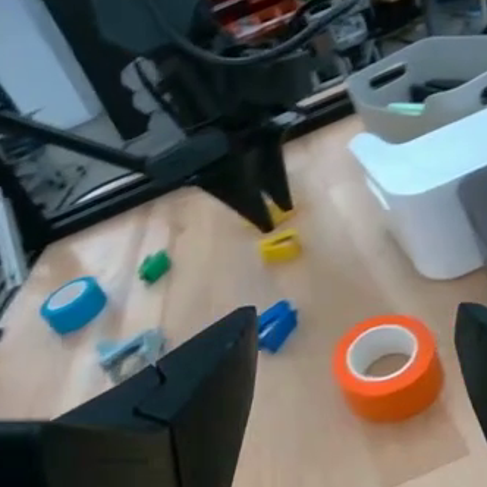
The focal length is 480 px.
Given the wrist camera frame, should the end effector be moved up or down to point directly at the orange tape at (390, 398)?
Down.
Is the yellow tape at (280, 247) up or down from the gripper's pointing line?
Down.
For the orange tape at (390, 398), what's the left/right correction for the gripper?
3.3 cm right.
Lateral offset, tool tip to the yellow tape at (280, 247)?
3.8 cm left.
